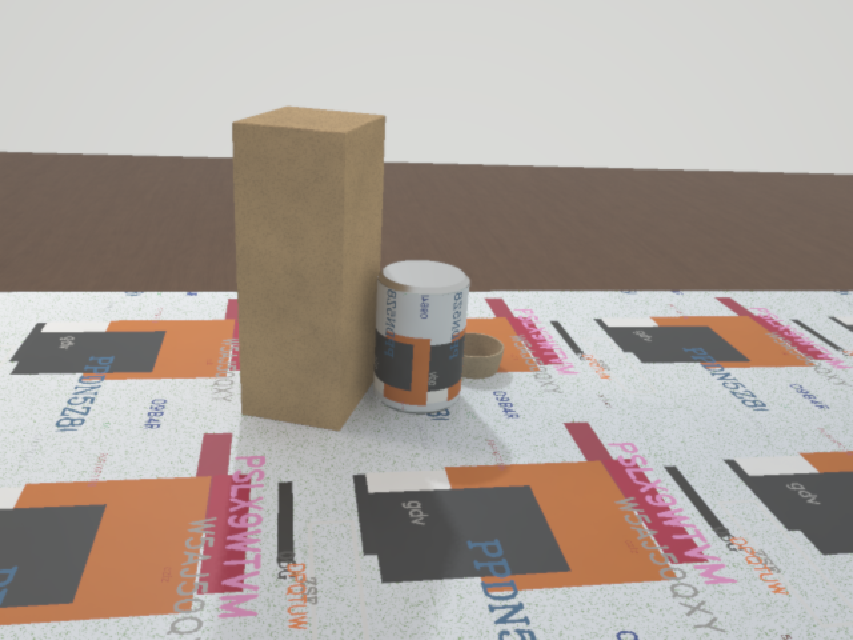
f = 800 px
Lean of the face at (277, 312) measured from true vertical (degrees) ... 0
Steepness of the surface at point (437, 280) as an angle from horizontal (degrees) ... 1
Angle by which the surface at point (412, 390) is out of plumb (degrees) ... 0
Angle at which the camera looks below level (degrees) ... 22
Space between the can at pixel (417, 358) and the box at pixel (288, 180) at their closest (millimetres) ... 5
